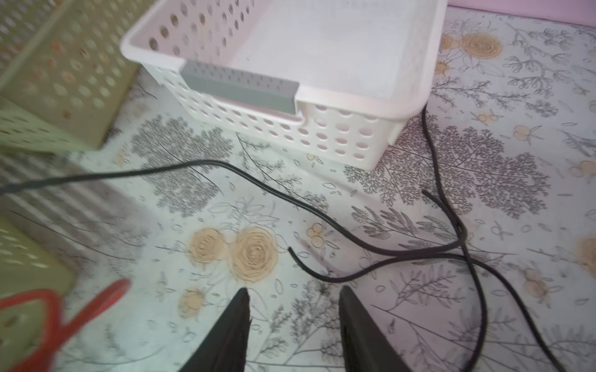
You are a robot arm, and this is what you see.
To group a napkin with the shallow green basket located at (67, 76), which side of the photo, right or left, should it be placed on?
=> left
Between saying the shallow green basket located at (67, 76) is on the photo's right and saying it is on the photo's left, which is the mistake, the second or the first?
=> the first
